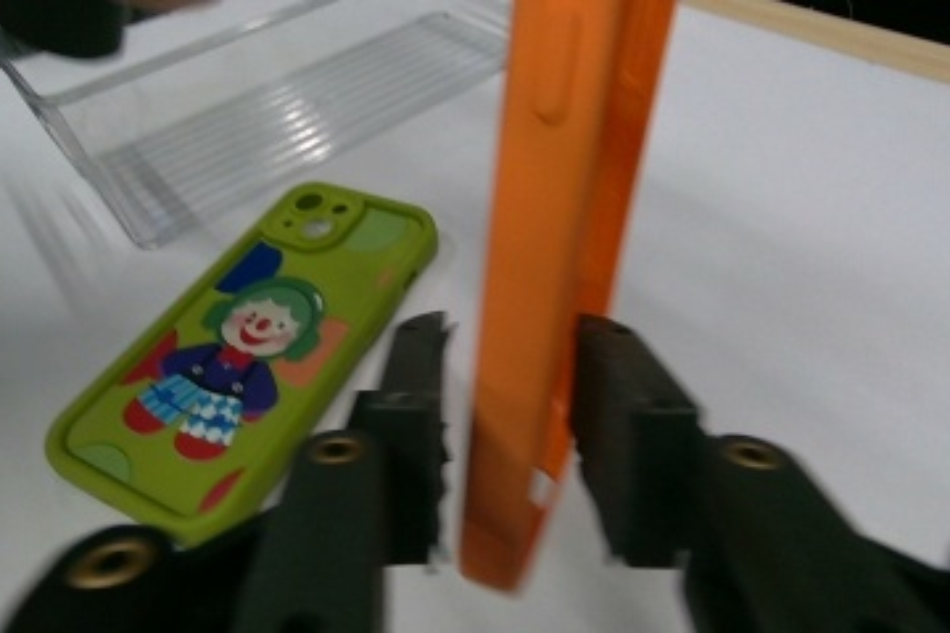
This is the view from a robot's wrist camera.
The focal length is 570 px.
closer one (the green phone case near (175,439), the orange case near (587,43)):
The orange case
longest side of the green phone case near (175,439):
0.148 m
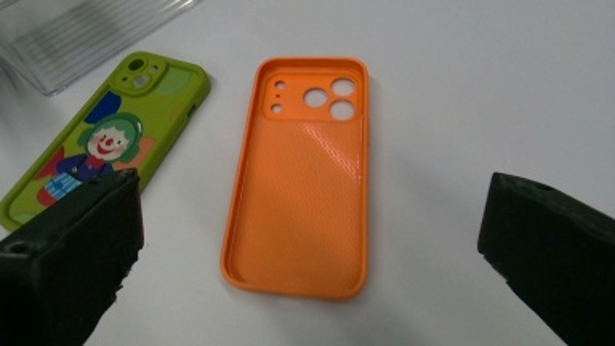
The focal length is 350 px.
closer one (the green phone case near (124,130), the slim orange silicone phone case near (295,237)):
The slim orange silicone phone case
